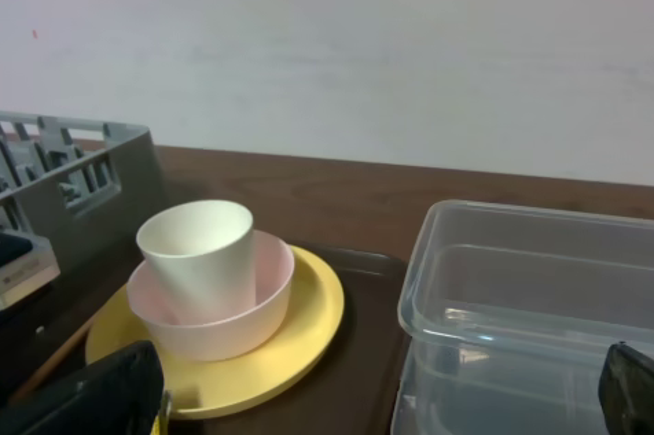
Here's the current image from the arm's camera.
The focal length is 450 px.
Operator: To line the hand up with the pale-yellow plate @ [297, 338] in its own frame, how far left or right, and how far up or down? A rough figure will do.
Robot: Left: 6 centimeters; down: 15 centimeters.
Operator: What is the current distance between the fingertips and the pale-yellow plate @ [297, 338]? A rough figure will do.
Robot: Approximately 25 centimeters.
